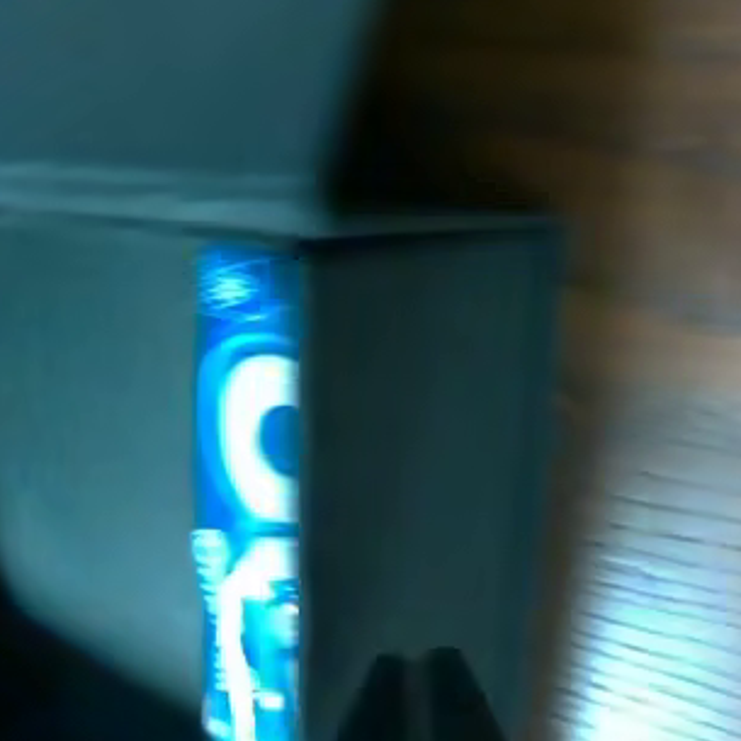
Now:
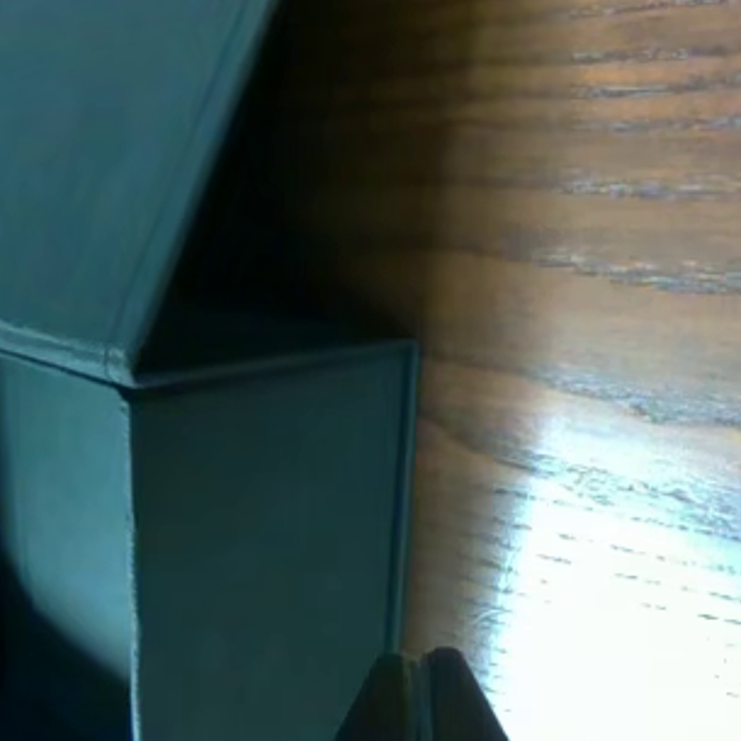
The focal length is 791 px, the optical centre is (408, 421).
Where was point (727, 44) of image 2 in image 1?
out of view
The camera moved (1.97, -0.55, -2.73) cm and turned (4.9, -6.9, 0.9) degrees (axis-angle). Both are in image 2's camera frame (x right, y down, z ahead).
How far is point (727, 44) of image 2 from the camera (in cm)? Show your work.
In image 1: out of view, so can't triangulate
Estimated depth: about 13.8 cm
